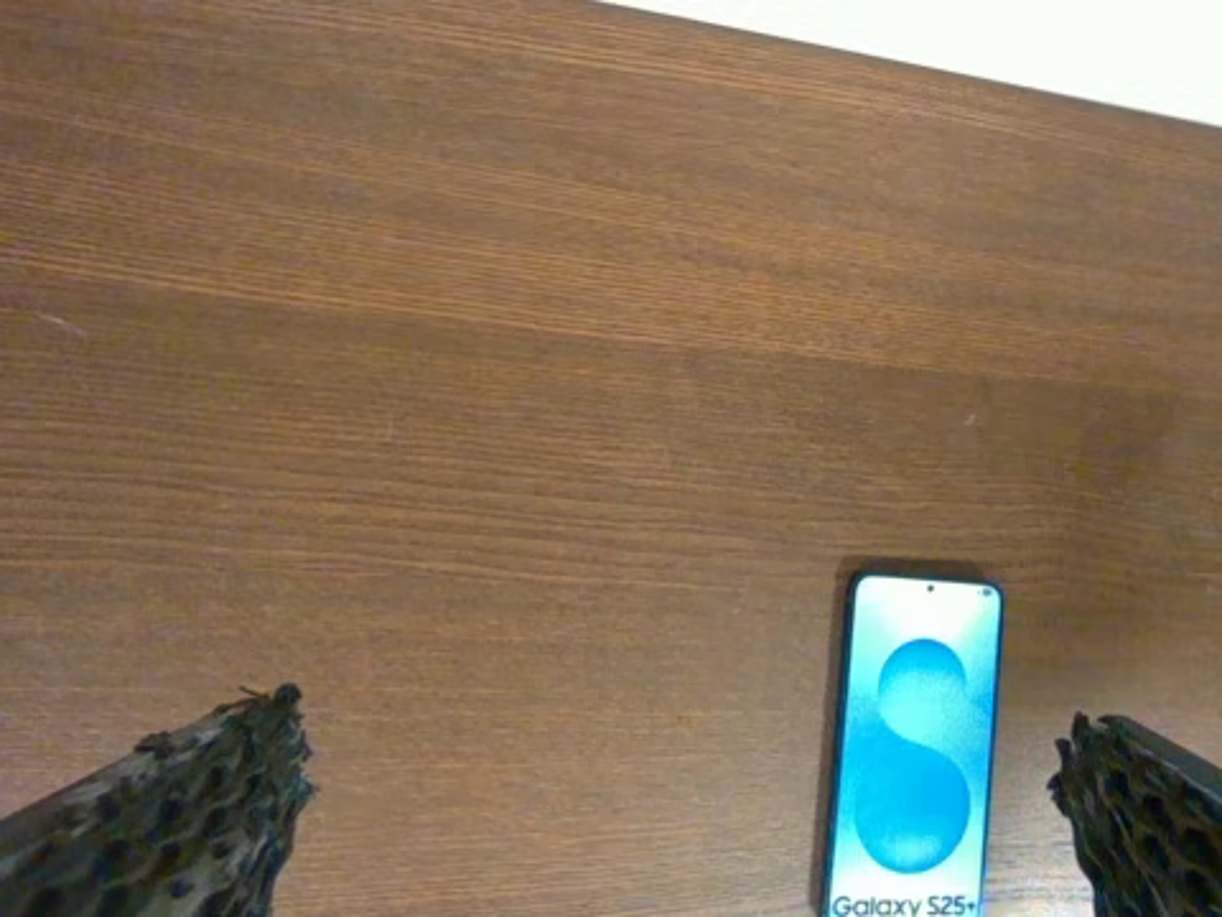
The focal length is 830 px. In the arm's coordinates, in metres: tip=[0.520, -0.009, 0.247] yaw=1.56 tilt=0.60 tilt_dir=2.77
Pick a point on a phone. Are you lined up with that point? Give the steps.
Phone: at (915, 727)
Where the gripper would land if lowered vertically: (550, 599)
Gap right in the image ≈ 0.161 m
Gap up in the image ≈ -0.057 m
Image right, in the arm's axes = (cos(yaw), sin(yaw)) = (cos(1.56), sin(1.56)) = (0.011, 1.000)
Image up, in the arm's axes = (-sin(yaw), cos(yaw)) = (-1.000, 0.011)
Move = gap right × image right + gap up × image up = 0.161 × (0.011, 1.000) + (-0.057) × (-1.000, 0.011) = (0.059, 0.160) m
Target = tip + move = (0.520, -0.009) + (0.059, 0.160) = (0.579, 0.151) m
Distance to move = √(0.059² + 0.160²) = 0.171 m
Lined up (within 0.02 m)? 0.171 ≥ 0.02, so no
